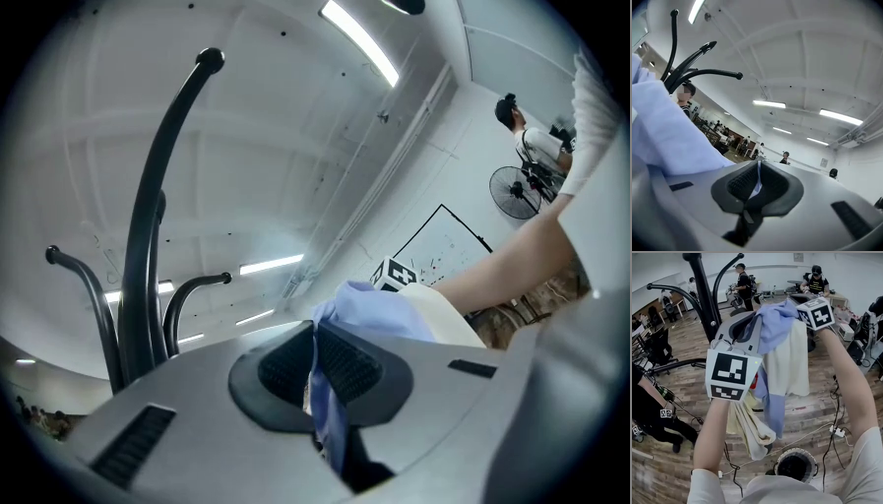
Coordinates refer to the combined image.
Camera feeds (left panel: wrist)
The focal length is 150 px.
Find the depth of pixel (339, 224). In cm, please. 332.7 cm
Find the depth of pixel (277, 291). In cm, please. 489.0 cm
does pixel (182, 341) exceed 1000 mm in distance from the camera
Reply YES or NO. YES
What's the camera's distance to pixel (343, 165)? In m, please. 2.798 m
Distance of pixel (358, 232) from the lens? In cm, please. 318.2 cm
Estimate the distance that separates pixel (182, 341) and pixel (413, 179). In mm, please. 6116 mm
